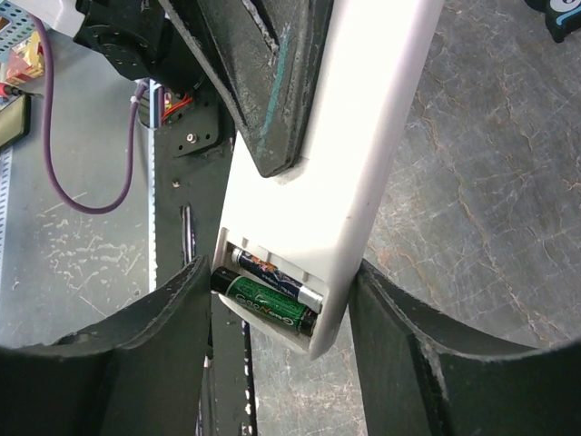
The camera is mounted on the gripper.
(1) the depth at the point at [580, 234]?
A. 61 mm
B. 157 mm
C. 98 mm
D. 252 mm
Solution: D
(2) Find the depth of the point at [330, 186].
A. 174 mm
B. 116 mm
C. 390 mm
D. 260 mm
Solution: B
(3) The point at [29, 239] closer than 900 mm to the lens?
A. Yes
B. No
Solution: A
(4) I want to know how far the point at [433, 173] is from the camera.
A. 305 mm
B. 154 mm
C. 607 mm
Solution: A
(5) How much distance lies between the point at [580, 234] and the point at [433, 173], point to point?
A. 64 mm
B. 103 mm
Solution: B
(6) Check: the point at [183, 147] nearer than 800 mm to camera?
A. Yes
B. No
Solution: A
(7) Give the range difference of the point at [452, 244] relative to the point at [353, 163].
A. 179 mm
B. 315 mm
C. 102 mm
D. 58 mm
Solution: A
(8) Distance between the point at [183, 147] and the point at [353, 163] please
A. 358 mm
B. 678 mm
Solution: A
